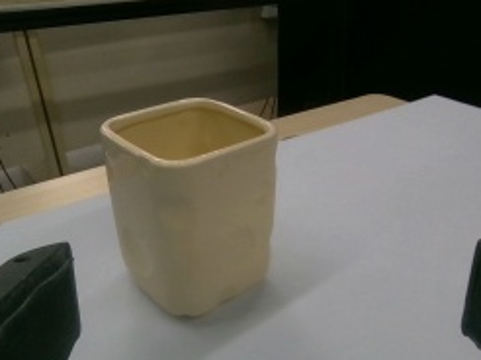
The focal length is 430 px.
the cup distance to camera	19.9 centimeters
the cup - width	9.5 centimeters
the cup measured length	13.2 centimeters
